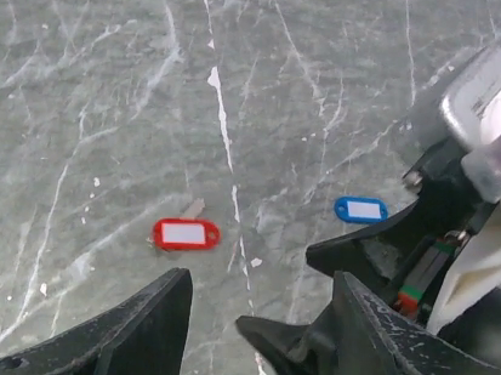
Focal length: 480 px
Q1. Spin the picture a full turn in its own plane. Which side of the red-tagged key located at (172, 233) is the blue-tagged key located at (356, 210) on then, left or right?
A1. Right

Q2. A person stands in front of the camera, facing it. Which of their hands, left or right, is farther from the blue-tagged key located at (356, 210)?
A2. Right

